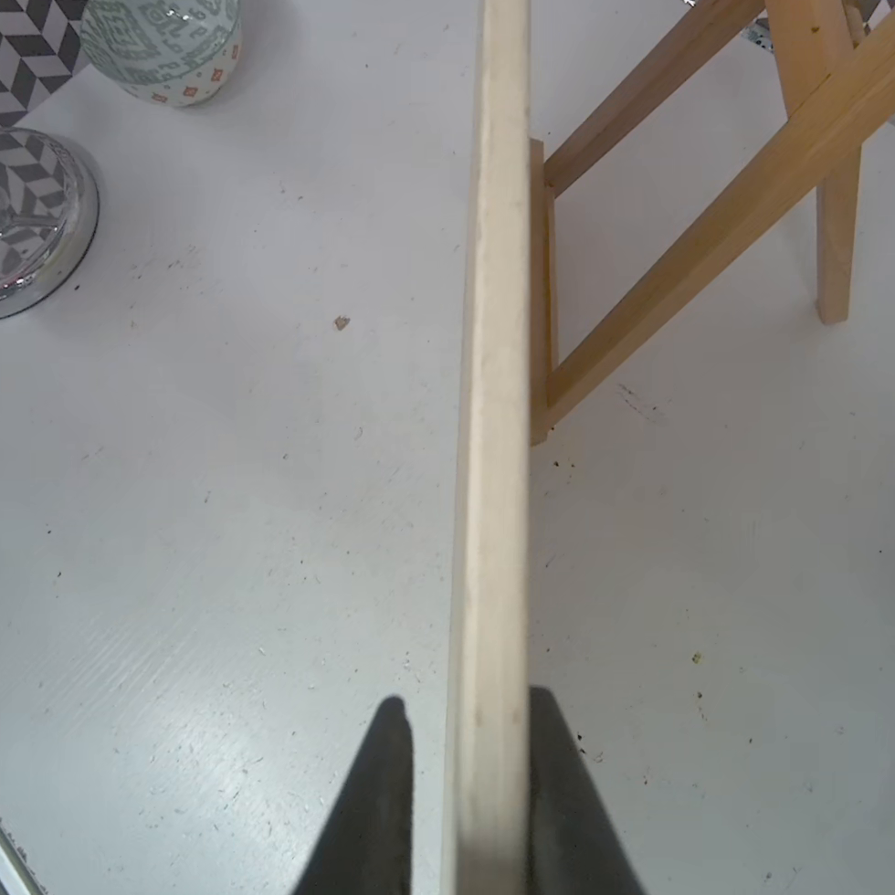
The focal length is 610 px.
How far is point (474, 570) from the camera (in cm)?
7.9
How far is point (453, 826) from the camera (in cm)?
7.6
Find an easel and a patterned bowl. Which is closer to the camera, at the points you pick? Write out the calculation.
Easel: pixel (852, 75), depth: about 18.7 cm
Patterned bowl: pixel (158, 26), depth: about 48.6 cm
Depths: 18.7 < 48.6
Closer to the camera: easel
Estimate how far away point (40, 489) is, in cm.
39.5
